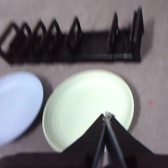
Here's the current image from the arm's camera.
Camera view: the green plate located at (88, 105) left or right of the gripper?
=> Left
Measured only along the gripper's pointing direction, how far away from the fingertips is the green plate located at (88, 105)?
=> 10.6 inches
